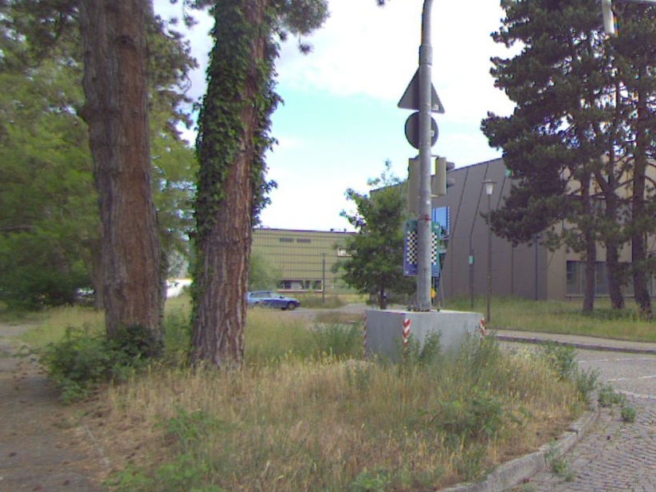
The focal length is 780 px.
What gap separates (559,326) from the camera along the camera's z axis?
24.8 meters

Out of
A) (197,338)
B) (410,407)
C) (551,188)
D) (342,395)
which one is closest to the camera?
(410,407)

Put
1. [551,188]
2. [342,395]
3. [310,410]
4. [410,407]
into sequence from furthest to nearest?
[551,188] > [342,395] > [310,410] > [410,407]

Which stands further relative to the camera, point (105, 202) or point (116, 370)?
point (105, 202)

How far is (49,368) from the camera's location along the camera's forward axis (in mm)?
11647

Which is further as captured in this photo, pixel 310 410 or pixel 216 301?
pixel 216 301

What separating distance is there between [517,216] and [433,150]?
21803mm

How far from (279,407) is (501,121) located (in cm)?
2815

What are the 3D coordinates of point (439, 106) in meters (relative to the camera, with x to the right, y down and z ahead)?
(1.82, -2.19, 12.82)

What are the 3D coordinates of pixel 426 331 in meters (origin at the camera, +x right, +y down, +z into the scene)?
(1.33, 1.10, 10.57)

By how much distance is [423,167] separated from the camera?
40.9ft

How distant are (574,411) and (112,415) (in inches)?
187

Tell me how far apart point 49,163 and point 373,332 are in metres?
31.2

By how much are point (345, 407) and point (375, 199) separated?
33552 mm

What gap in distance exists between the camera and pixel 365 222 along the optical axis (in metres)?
39.6

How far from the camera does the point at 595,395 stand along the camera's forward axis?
32.1ft

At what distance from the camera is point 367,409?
7.98 meters

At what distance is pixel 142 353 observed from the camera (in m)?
9.52

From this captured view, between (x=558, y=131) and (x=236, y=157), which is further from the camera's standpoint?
(x=558, y=131)

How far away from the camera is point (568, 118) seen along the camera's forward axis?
31215 millimetres

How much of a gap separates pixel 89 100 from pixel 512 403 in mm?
6883

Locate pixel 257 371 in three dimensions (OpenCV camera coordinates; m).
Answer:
(-0.83, 1.53, 10.25)

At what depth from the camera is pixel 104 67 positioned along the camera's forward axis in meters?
10.9
